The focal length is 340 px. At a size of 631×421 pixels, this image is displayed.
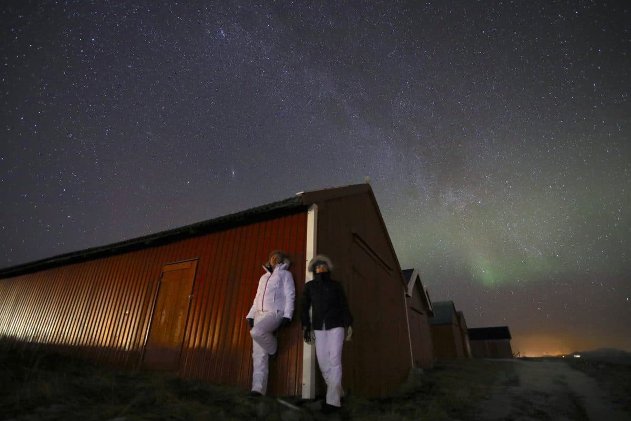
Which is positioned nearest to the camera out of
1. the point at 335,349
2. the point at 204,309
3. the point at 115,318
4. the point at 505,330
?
the point at 335,349

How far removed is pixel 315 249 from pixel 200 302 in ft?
11.0

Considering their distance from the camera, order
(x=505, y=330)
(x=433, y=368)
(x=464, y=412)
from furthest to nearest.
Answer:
(x=505, y=330), (x=433, y=368), (x=464, y=412)

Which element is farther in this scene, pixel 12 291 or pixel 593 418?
pixel 12 291

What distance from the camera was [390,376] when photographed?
33.4 feet

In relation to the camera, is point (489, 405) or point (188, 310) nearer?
point (489, 405)

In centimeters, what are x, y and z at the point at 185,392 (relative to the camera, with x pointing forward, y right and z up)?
(550, -212, -297)

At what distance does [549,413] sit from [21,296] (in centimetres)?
1816

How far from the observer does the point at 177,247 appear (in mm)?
9594

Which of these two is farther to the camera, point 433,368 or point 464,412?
point 433,368

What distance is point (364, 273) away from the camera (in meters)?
9.30

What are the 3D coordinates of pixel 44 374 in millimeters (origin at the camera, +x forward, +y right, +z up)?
(5570, -4472, -2708)

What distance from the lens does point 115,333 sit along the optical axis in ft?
31.8

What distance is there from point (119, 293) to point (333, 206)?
727cm

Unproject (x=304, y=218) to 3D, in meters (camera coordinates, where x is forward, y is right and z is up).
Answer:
(7.36, -0.24, -0.17)

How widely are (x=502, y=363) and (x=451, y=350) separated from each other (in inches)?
329

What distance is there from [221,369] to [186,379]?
0.88 m

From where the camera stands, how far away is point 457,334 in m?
29.9

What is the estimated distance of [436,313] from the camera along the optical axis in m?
29.3

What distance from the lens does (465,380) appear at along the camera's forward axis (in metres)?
11.8

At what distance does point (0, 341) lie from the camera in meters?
10.4

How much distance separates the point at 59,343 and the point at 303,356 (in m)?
9.91

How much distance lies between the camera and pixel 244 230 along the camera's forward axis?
26.9 feet
